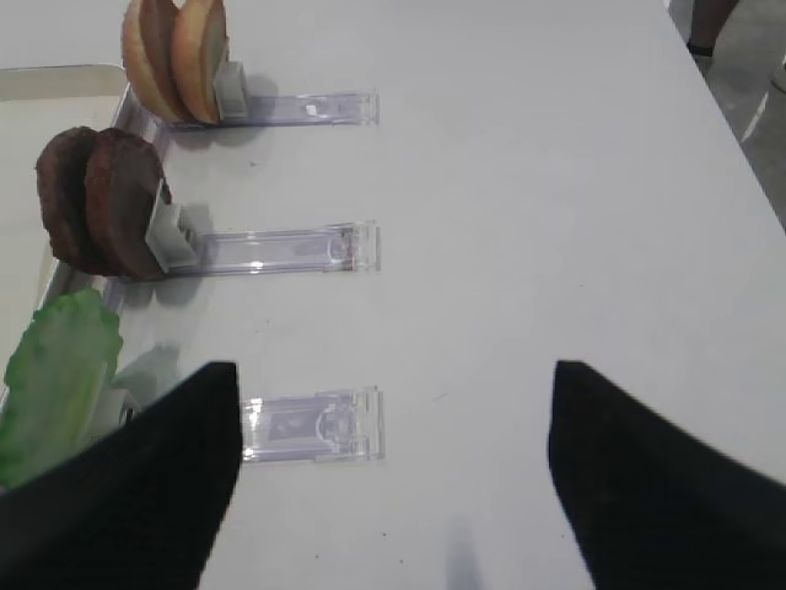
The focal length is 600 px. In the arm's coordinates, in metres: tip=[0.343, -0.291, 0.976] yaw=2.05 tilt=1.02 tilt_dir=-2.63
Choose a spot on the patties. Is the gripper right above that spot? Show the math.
Patties: pixel (105, 203)
Where the gripper would land: (414, 583)
Gap right in the picture: about -0.159 m
Gap up in the picture: about 0.169 m
Picture right, in the arm's axes = (cos(yaw), sin(yaw)) = (cos(2.05), sin(2.05)) = (-0.461, 0.887)
Picture up, in the arm's axes = (-sin(yaw), cos(yaw)) = (-0.887, -0.461)
Move = gap right * picture right + gap up * picture up = -0.159 * (-0.461, 0.887) + 0.169 * (-0.887, -0.461) = (-0.077, -0.219) m
Goal = tip + move = (0.343, -0.291) + (-0.077, -0.219) = (0.266, -0.510) m
Distance to move = sqrt((-0.077)^2 + (-0.219)^2) = 0.232 m
Lined up (within 0.02 m)? 0.232 >= 0.02, so no
